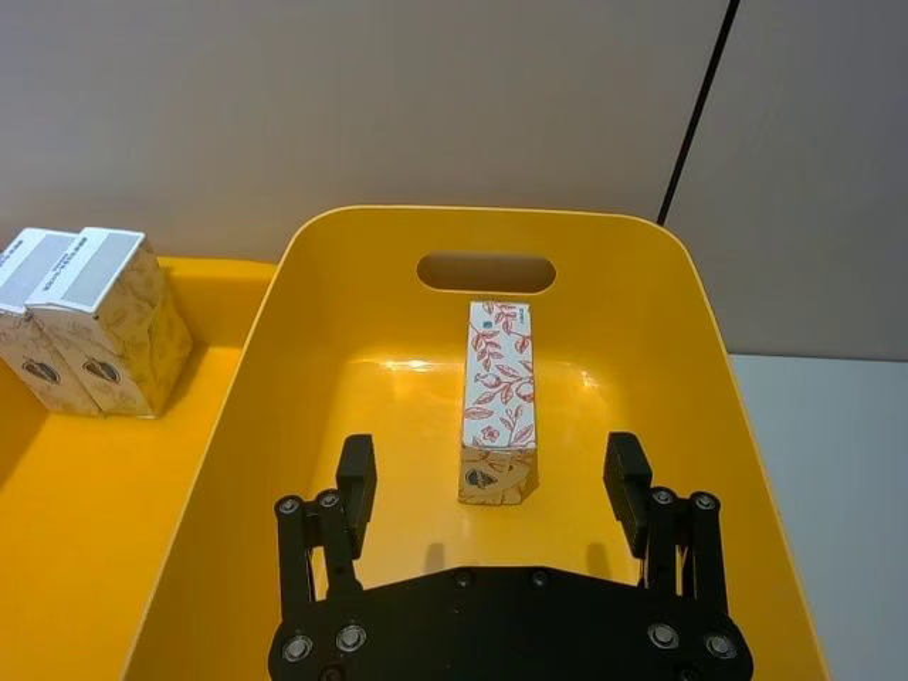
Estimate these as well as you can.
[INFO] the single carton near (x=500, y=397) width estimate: 4 cm.
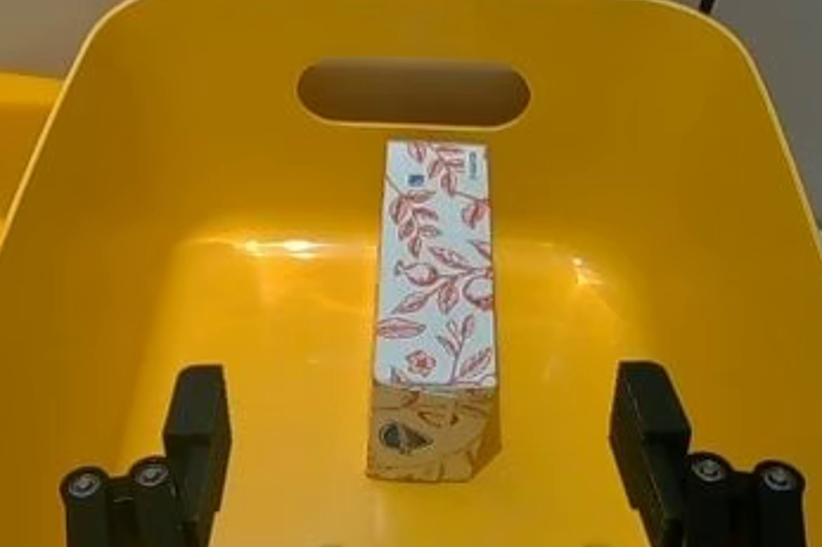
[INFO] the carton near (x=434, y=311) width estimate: 4 cm.
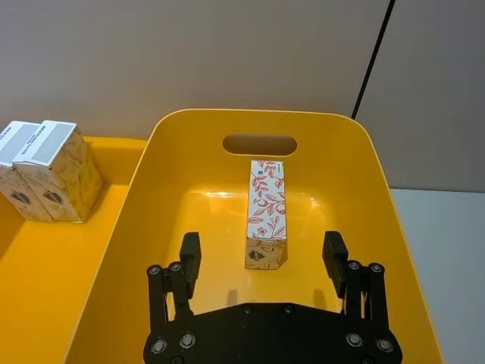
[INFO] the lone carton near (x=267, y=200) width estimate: 4 cm.
